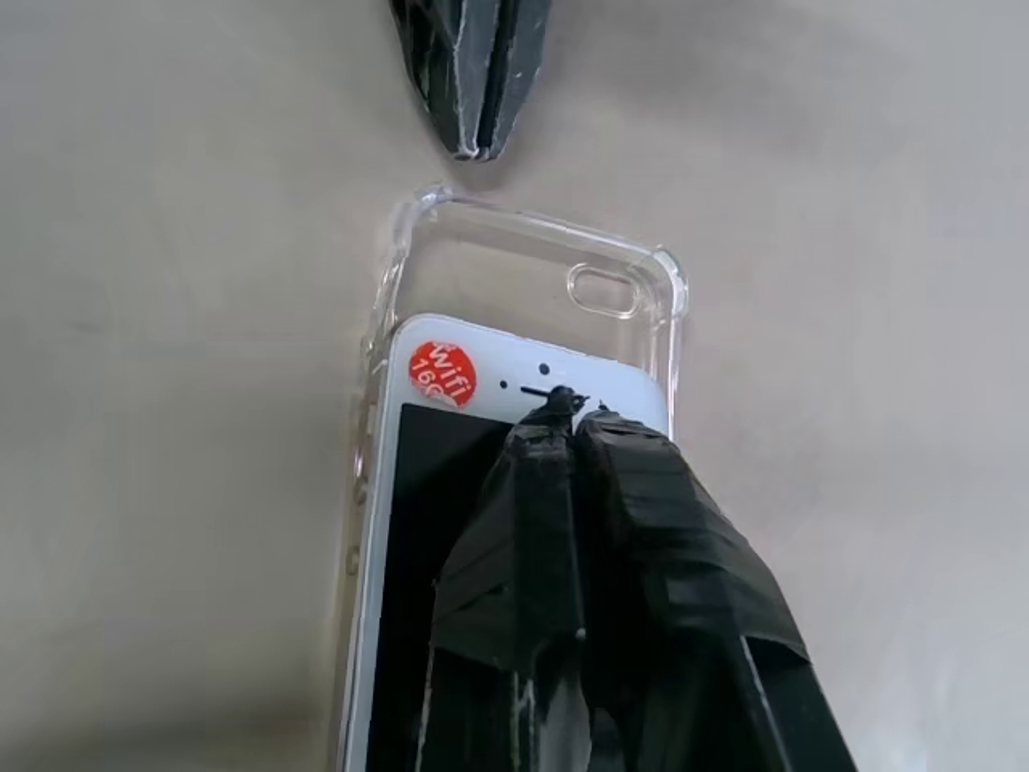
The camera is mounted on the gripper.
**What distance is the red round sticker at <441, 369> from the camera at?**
approx. 9.9 centimetres

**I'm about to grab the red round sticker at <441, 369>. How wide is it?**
approx. 1.1 centimetres

